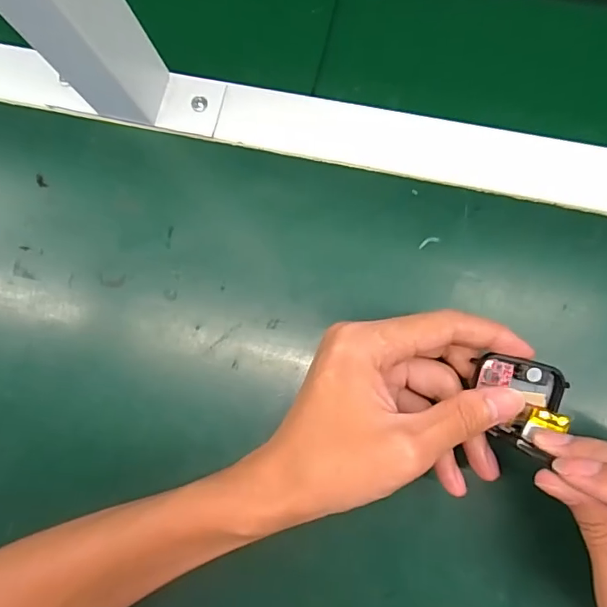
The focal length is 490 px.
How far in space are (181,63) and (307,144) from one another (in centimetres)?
10.5

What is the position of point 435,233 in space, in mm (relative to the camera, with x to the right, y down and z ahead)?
(80, -43, 299)

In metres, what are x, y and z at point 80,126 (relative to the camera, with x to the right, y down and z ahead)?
(-0.147, -0.117, 0.335)

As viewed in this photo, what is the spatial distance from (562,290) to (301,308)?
0.504 ft

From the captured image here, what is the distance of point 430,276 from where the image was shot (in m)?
0.298

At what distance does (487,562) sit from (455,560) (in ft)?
0.058

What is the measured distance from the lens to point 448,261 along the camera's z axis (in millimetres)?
297

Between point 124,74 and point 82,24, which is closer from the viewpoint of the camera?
point 82,24

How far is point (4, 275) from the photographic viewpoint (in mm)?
327

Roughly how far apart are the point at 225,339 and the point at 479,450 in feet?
0.521

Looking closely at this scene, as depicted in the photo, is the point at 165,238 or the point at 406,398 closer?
the point at 406,398

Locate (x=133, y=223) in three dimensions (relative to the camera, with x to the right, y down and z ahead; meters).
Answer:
(-0.110, -0.051, 0.324)

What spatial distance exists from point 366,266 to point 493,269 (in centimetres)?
7.6

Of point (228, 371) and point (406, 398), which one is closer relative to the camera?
point (406, 398)

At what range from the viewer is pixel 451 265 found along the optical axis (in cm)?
29.7

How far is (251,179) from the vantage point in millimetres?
316

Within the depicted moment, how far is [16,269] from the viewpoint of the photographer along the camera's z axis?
326 millimetres

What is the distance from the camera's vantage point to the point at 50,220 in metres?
0.330

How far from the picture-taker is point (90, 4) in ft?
0.808

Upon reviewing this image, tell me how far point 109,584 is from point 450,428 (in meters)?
0.182

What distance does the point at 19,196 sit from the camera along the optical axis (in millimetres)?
330

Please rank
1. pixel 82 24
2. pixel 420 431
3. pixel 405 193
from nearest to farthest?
pixel 420 431
pixel 82 24
pixel 405 193

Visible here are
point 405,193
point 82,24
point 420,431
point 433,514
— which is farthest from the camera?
point 405,193
